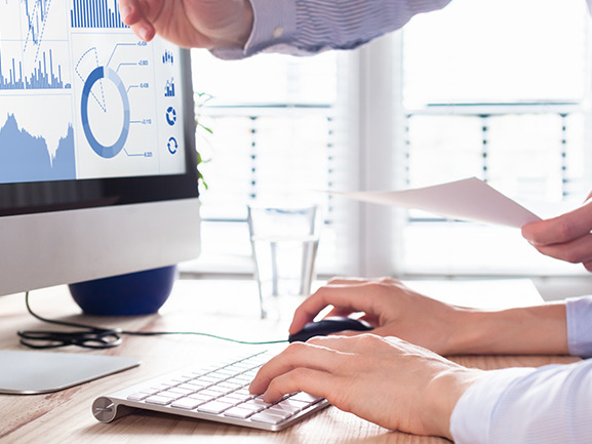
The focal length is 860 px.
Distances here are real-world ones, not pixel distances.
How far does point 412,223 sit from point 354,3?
55.6 inches

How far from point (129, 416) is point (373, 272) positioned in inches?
79.9

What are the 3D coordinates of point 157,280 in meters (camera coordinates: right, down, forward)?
(-0.22, 0.09, 1.36)

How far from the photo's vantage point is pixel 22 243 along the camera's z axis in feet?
3.13

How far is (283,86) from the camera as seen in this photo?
9.03 ft

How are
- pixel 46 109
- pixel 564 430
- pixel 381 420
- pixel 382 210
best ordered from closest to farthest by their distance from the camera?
pixel 564 430
pixel 381 420
pixel 46 109
pixel 382 210

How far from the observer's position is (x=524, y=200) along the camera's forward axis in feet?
3.73

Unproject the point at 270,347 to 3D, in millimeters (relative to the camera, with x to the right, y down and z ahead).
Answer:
(-32, 154, 1054)

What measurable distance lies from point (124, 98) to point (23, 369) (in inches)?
14.8

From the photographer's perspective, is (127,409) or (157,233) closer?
(127,409)

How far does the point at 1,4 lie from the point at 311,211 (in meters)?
0.56

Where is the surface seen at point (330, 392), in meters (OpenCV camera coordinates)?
(0.03, 0.14, 0.71)

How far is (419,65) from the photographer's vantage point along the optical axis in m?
2.72

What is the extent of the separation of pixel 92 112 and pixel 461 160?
73.1 inches

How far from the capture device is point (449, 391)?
660 mm

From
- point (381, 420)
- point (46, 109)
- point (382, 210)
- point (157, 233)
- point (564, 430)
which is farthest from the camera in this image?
point (382, 210)

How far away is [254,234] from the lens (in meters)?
1.32

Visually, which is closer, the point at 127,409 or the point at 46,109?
the point at 127,409

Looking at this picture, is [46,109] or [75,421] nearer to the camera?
[75,421]

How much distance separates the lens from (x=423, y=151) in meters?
2.74

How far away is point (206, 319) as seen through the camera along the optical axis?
4.30 feet

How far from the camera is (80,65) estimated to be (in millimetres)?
1034

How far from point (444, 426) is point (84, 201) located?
1.88 feet
